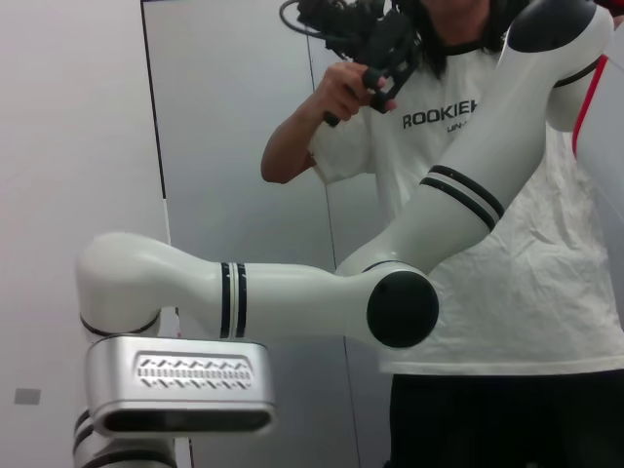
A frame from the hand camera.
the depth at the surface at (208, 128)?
The surface at (208, 128) sits about 4.7 feet away.
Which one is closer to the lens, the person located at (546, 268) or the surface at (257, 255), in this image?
Should be the person located at (546, 268).
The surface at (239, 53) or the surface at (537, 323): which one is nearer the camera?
It looks like the surface at (537, 323) is nearer.
